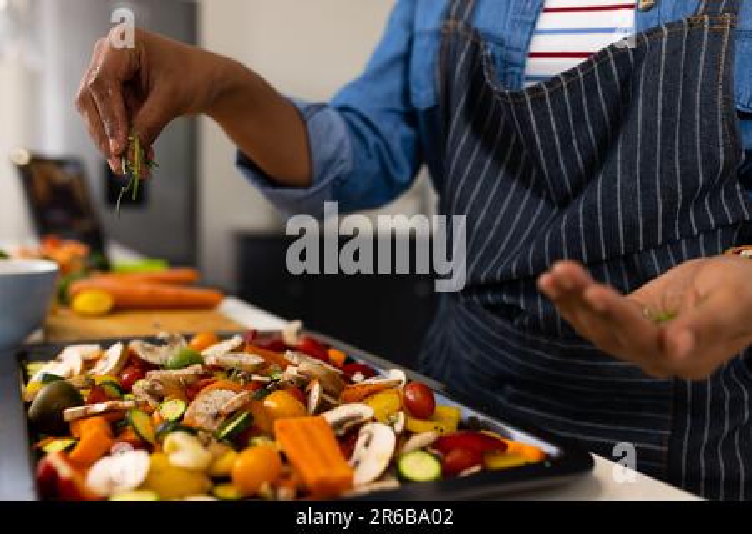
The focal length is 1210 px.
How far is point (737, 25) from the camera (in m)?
0.899
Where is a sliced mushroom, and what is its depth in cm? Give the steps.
Position in the image: (97, 409)
Endpoints: (64, 414), (136, 403)
Apparent span = √((136 - 64)² + (414 - 403)²) = 73 px
Actual span ≈ 4.4 cm
Depth = focal length · actual span / apparent span = 1210 · 4.4 / 73 = 72.9 cm
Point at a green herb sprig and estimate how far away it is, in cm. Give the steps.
Position in the image: (134, 169)
Endpoints: (119, 216), (137, 136)
Apparent span = √((137 - 119)² + (216 - 136)²) = 82 px
Actual span ≈ 5.5 cm
Depth = focal length · actual span / apparent span = 1210 · 5.5 / 82 = 81.2 cm
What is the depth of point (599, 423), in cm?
93.3
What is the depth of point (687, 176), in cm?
90.7
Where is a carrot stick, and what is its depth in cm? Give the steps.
Position in the image: (151, 294)
Endpoints: (71, 287), (221, 301)
Apparent span = √((221 - 71)² + (301 - 287)²) = 151 px
Actual span ≈ 16.3 cm
Depth = focal length · actual span / apparent span = 1210 · 16.3 / 151 = 130.6 cm
